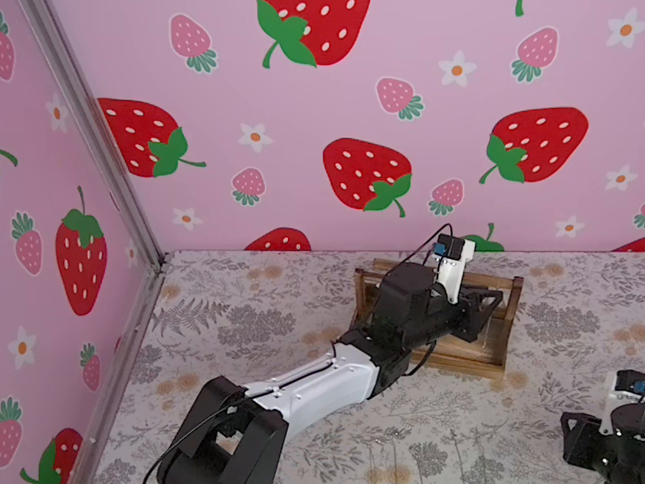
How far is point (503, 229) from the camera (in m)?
1.235
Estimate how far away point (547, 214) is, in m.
1.198
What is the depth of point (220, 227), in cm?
121.9
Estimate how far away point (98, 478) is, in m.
0.920
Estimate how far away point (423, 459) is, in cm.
94.2
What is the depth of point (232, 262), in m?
1.236
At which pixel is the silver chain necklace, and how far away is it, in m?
(373, 446), 0.958 m
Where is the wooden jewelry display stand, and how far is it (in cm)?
(487, 355), 105.1 cm
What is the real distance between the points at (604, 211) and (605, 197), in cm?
3.7
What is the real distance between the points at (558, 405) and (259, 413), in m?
0.637
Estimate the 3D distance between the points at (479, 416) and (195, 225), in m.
0.719
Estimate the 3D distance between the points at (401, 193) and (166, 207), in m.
0.493
